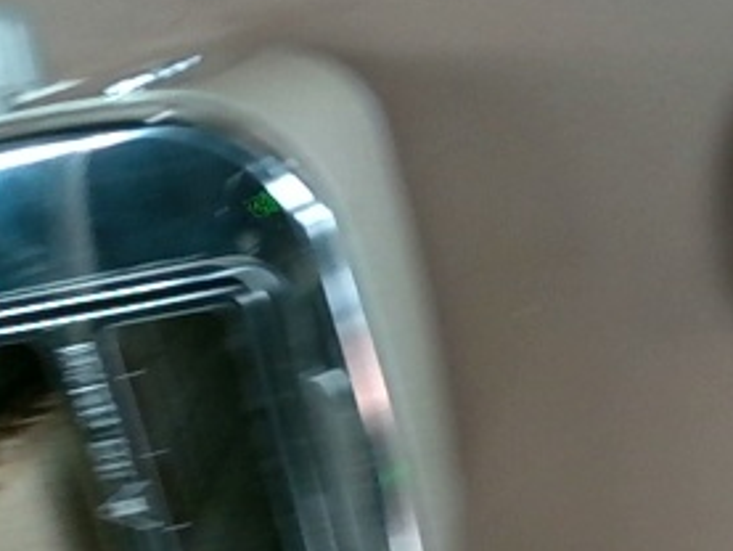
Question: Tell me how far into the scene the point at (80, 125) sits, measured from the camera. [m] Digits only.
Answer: 0.260

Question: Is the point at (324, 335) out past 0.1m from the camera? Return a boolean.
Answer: True

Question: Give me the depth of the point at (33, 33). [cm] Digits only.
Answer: 43.3

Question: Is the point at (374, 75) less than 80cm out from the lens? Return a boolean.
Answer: True

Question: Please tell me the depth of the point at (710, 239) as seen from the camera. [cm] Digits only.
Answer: 43.6

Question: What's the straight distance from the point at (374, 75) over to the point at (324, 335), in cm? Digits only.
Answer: 18.6

